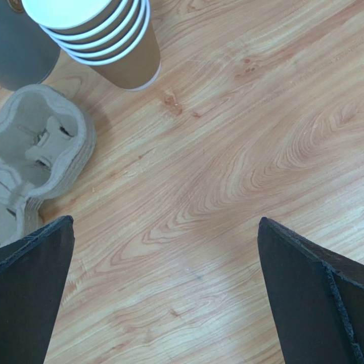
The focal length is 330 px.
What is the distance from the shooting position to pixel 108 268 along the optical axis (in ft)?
1.162

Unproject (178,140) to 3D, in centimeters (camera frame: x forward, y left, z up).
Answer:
(35.8, 0.4, 4.5)

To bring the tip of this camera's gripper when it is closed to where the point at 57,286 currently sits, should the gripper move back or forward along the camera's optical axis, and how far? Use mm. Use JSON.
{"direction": "back", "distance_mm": 25}

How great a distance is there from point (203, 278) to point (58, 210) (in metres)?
0.182

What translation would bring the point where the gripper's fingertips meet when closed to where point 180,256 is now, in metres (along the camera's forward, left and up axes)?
(0.192, -0.006, -0.058)

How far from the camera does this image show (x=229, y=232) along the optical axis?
13.14 inches

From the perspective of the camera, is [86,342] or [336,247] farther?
[86,342]

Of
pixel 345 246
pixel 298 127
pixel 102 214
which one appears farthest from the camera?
pixel 102 214

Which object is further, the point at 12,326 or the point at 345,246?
the point at 345,246

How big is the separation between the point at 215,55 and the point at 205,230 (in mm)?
192

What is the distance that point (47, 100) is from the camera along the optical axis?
1.071 feet

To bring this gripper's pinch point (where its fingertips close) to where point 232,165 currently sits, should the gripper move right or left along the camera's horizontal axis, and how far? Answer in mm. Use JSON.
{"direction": "right", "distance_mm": 60}

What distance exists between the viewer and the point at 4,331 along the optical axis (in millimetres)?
83

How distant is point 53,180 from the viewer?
311mm

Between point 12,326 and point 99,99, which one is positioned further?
point 99,99

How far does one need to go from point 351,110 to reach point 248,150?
0.105 m

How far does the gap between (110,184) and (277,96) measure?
0.202 metres

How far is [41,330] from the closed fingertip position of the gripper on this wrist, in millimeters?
65

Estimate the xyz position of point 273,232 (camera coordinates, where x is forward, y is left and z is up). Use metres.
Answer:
(0.128, -0.035, -0.019)

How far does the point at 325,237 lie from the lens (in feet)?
1.035

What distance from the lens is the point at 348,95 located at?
0.329 metres

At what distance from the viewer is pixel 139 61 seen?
0.311 metres

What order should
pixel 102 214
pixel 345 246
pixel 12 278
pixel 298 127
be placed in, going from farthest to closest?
1. pixel 102 214
2. pixel 298 127
3. pixel 345 246
4. pixel 12 278

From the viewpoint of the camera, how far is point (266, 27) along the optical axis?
35.5 centimetres

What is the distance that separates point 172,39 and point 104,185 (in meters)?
0.185

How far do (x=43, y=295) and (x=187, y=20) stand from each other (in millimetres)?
352

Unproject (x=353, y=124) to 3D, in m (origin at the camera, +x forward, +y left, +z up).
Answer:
(0.324, -0.165, 0.055)
